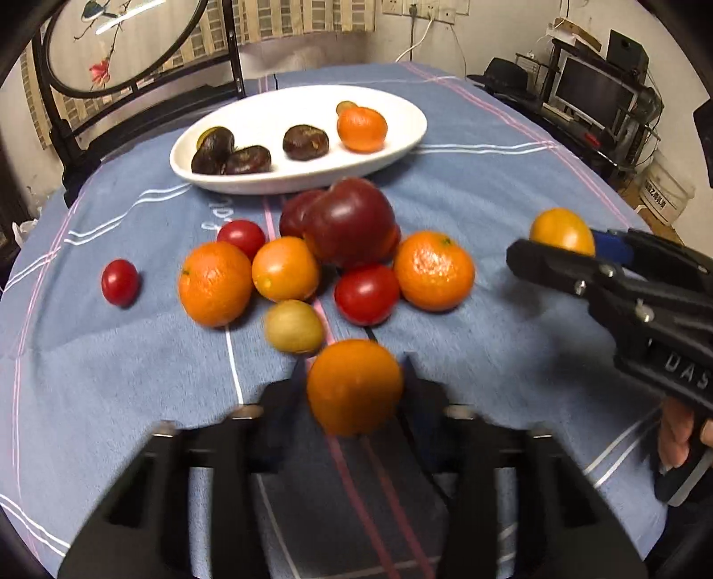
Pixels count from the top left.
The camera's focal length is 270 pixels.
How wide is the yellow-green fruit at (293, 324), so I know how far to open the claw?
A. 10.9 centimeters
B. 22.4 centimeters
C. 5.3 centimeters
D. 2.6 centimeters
D
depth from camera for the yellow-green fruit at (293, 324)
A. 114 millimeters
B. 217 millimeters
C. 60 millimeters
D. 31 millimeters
A
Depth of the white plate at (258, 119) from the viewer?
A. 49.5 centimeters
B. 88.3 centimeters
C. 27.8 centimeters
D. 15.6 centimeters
C
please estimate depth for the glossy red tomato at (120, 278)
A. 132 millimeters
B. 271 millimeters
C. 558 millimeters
A
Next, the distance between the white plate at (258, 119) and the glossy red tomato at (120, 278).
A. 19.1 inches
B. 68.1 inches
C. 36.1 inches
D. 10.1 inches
D
